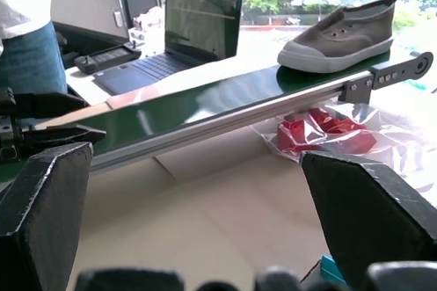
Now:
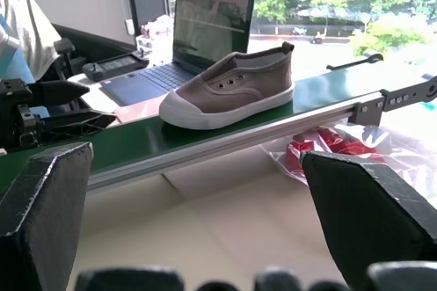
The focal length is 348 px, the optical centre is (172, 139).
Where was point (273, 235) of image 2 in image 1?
[265, 213]
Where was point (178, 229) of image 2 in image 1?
[171, 211]
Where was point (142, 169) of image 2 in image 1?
[134, 151]
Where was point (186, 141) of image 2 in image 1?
[177, 124]
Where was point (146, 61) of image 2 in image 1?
[138, 53]
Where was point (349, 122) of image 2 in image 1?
[339, 101]
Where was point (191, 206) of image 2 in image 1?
[184, 188]
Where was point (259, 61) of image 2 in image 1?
moved
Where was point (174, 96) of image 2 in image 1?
moved
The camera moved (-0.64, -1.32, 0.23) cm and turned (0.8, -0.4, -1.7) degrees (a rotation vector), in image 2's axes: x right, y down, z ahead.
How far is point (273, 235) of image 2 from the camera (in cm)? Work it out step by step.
In image 1: (265, 213)
Lens distortion: small
Corrected for the turn = (265, 213) rotated by (-0.8, 0.4, 1.7) degrees = (266, 221)
Parallax in y = 221 - 235 = -14 px
Pixels from centre = 221 - 139 = 82 px
Depth = (focal length * move down - pixels from centre * move ahead) / parallax = (348 * (-1.32) - 82 * 0.23) / (-14) = (-459.36 - 18.86) / (-14) = -478.22 / (-14) = 34.2 cm
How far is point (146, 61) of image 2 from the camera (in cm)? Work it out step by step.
In image 1: (138, 53)
Lens distortion: small
Corrected for the turn = (138, 53) rotated by (-0.8, 0.4, 1.7) degrees = (143, 57)
Parallax in y = 57 - 61 = -4 px, too small to triangulate
Depth ~ 94.6 cm
